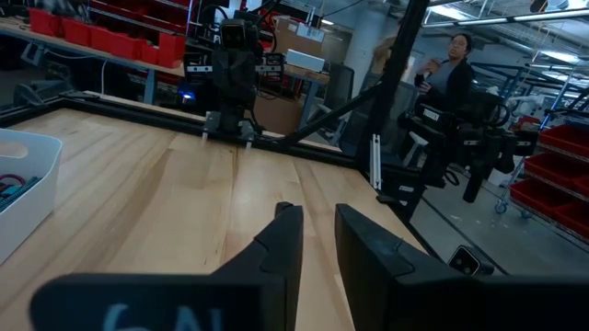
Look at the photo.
which one is more distant the spot at pixel (558, 25) or the table near (304, 188)
A: the table near (304, 188)
B: the spot at pixel (558, 25)
B
What's farther from the viewpoint: the spot at pixel (461, 125) or the spot at pixel (185, 27)?
A: the spot at pixel (461, 125)
B: the spot at pixel (185, 27)
B
What's the distance from my viewpoint to the spot at pixel (270, 233)?
A: 3.9 cm
B: 31.1 cm
C: 15.6 cm
D: 7.8 cm
D
Between the spot at pixel (270, 233) and the table near (304, 188), how far is it?
A: 34.6 cm
B: 54.8 cm
B
